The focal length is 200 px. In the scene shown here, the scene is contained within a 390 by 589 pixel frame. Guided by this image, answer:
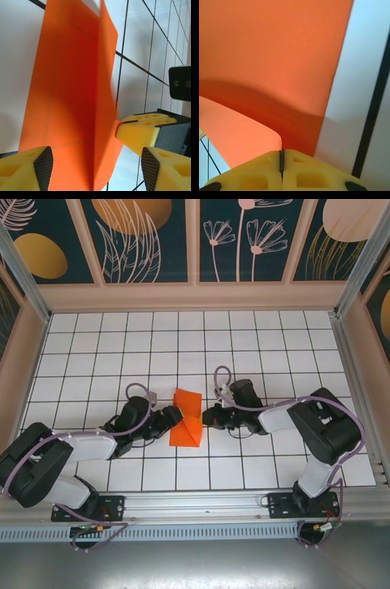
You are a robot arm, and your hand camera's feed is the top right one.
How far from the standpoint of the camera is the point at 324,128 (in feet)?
0.32

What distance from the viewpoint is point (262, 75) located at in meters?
0.12

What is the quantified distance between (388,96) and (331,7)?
45mm

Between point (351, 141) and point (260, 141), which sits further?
point (260, 141)

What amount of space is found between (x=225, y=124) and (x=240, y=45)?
53 millimetres

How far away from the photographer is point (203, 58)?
13.7 centimetres

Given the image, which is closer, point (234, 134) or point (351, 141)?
point (351, 141)

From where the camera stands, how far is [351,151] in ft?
0.29

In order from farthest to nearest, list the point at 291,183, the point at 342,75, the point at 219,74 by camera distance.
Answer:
the point at 219,74 → the point at 342,75 → the point at 291,183

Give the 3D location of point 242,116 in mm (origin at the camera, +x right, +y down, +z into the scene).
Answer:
(-33, 13, 123)

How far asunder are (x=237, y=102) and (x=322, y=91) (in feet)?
0.20

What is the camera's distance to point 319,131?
10.1 centimetres

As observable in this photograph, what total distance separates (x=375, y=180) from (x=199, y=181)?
0.33m

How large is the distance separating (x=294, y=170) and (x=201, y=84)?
0.10 meters

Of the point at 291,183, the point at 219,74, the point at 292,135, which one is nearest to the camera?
the point at 291,183

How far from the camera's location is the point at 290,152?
8.6 cm

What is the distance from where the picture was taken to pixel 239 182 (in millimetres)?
67

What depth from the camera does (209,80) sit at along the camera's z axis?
0.14 m

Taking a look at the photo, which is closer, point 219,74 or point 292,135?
point 292,135

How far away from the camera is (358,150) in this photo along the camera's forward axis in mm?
85

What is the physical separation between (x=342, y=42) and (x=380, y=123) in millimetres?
36

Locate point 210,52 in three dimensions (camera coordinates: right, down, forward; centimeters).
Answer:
(-6.0, -3.0, 13.4)

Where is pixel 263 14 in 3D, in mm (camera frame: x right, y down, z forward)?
(-18, -47, 111)
